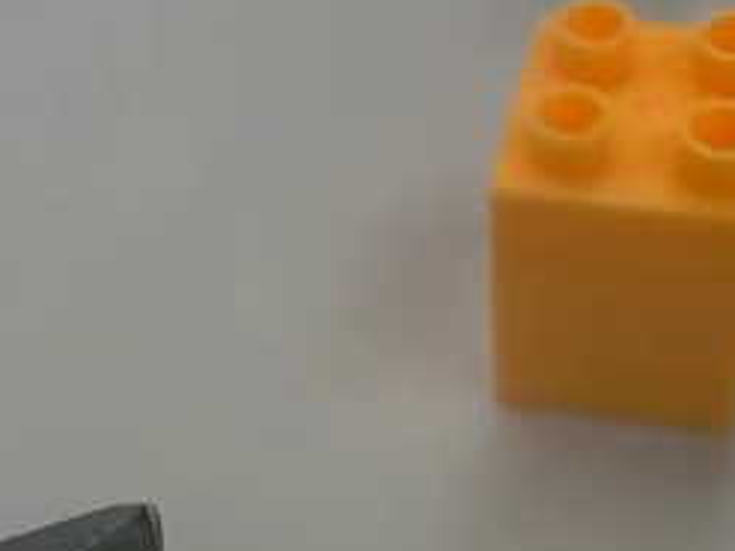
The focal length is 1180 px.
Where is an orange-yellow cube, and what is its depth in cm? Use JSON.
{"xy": [641, 209], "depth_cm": 12.3}
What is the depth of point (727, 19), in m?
0.13
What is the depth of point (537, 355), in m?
0.14
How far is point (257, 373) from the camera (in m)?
0.16
